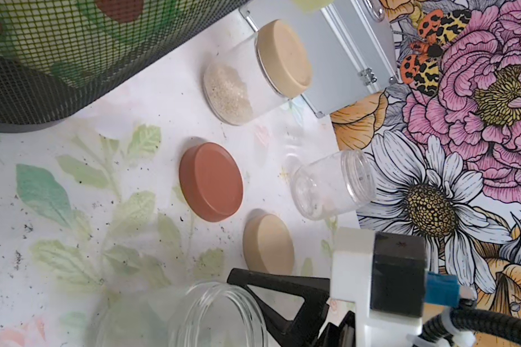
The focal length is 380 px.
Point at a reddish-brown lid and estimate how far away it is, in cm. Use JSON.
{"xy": [210, 179], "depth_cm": 40.6}
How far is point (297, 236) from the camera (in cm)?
55.1
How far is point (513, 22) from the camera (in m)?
0.673
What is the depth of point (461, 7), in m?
0.720
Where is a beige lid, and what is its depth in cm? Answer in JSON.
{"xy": [282, 52], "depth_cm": 42.3}
